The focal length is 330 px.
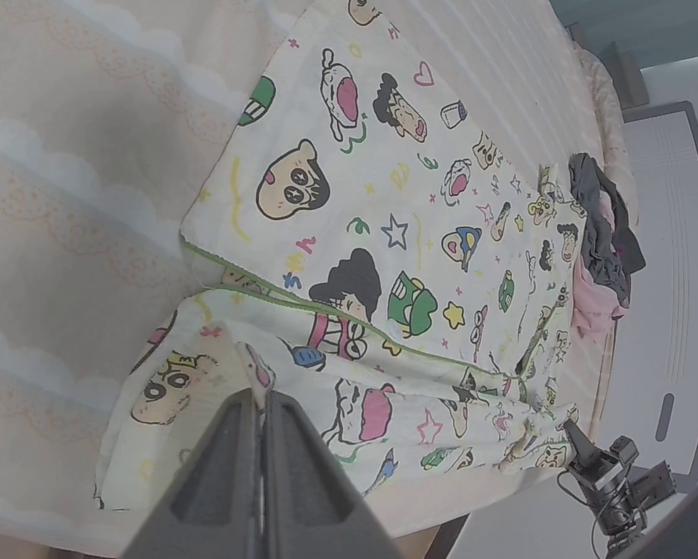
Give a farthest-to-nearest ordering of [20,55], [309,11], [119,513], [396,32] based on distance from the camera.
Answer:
[396,32] > [309,11] > [119,513] > [20,55]

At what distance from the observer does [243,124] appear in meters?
0.146

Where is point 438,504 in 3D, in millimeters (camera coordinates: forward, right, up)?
(317, 103, -232)

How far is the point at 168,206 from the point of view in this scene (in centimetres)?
12.5

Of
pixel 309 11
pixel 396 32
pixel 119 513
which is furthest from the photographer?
pixel 396 32

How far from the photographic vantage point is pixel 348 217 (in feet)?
0.647

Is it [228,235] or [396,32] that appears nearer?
[228,235]

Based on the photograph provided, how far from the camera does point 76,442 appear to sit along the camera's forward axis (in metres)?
0.100

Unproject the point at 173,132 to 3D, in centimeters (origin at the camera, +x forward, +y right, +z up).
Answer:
(12.4, -7.8, 6.6)

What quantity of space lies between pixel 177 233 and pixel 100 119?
62mm

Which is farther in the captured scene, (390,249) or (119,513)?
(390,249)

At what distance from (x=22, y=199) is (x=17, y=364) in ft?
0.218

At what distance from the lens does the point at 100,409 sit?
0.107m

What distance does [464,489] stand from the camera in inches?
13.99

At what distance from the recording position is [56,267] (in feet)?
0.307

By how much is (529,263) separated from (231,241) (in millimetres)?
398

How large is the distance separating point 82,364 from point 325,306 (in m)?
0.122

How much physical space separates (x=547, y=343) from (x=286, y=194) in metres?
0.490

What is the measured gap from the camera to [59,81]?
3.35 inches

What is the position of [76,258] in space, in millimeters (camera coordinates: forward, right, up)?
(99, -105, 5)

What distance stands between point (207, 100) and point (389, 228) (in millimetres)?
142

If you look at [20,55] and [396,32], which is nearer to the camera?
[20,55]

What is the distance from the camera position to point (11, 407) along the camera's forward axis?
82 millimetres
